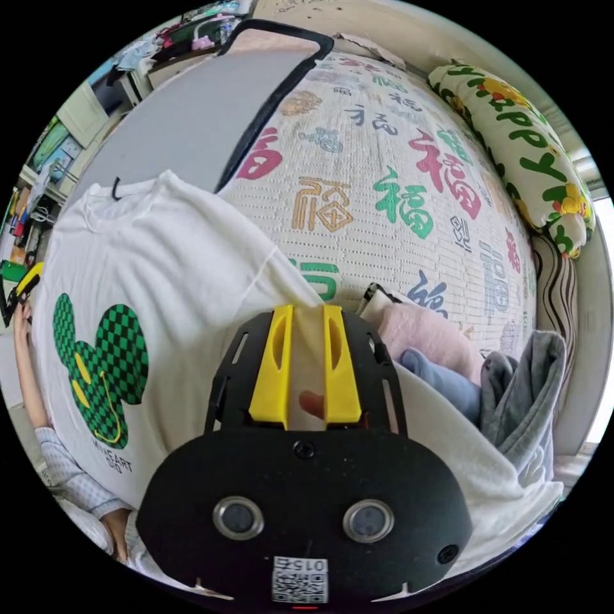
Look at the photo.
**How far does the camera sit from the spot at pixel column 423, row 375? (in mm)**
Its depth is about 95 mm.

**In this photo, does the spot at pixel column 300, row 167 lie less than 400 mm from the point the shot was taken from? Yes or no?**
Yes

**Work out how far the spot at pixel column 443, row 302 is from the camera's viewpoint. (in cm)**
About 21.9 cm.

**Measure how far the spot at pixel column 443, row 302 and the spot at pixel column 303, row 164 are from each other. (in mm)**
Approximately 277 mm.

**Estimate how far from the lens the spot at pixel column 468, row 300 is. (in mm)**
Close to 230 mm.

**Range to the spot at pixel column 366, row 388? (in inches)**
Depth: 2.7 in.

